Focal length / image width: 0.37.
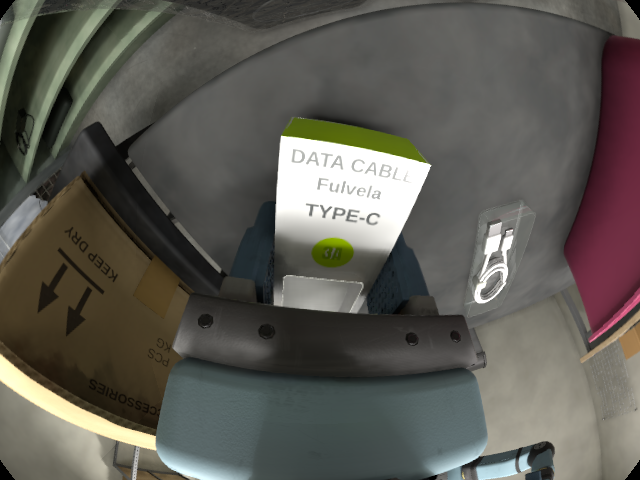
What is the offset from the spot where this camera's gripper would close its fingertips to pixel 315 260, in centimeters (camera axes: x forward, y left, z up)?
(-2.6, 0.6, -1.2)

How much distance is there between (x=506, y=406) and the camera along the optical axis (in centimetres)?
126.3

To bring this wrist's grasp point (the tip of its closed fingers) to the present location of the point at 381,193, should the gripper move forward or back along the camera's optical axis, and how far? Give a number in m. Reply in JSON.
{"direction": "back", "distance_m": 0.051}

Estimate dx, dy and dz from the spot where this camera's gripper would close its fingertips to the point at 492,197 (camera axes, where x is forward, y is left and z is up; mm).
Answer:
(1, -118, 28)

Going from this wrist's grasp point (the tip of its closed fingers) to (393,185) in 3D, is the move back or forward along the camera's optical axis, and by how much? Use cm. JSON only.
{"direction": "back", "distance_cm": 5.3}

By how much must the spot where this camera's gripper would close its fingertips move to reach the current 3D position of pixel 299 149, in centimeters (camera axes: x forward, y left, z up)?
(-6.1, 1.0, 2.6)

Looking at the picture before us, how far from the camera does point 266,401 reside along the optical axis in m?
0.045

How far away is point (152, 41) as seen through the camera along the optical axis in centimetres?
47.6

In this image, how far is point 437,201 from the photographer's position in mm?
138

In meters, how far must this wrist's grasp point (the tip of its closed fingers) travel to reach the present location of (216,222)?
0.080

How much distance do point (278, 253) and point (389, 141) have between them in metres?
0.066

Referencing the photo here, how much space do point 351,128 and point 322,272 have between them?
0.066 metres

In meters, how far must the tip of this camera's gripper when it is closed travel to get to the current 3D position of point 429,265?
0.104

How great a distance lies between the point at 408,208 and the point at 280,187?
0.158 feet

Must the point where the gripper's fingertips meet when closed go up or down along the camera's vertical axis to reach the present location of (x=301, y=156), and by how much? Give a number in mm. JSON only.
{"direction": "up", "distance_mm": 24}

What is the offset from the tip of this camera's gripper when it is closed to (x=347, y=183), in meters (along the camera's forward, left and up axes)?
(-0.053, -0.006, 0.017)

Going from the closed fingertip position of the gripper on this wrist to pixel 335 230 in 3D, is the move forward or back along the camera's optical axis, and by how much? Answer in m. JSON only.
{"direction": "back", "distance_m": 0.038}

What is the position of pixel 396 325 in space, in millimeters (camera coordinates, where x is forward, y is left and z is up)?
(67, -24, -26)

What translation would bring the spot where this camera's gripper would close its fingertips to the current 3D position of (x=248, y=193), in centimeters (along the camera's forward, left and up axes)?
(0.6, 4.8, 2.6)

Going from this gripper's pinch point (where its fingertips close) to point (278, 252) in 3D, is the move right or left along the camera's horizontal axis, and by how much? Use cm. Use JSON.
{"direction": "left", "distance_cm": 2.2}
